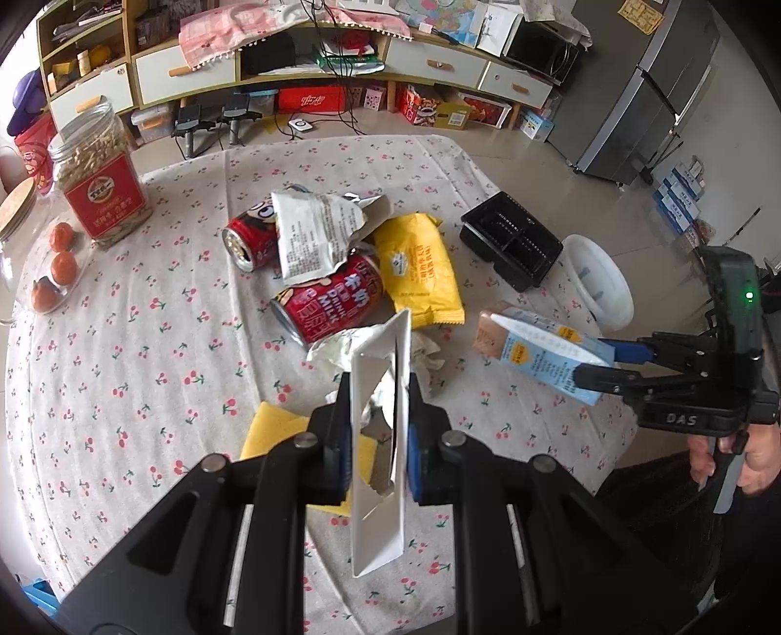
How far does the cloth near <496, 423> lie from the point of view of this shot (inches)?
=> 9.6 in
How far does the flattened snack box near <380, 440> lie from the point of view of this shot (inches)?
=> 8.7 in
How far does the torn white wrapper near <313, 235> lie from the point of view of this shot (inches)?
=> 9.2 in
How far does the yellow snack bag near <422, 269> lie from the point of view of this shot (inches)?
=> 10.5 in
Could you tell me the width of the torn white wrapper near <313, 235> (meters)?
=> 0.071 m
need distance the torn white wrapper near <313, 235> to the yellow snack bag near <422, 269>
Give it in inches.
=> 4.0 in
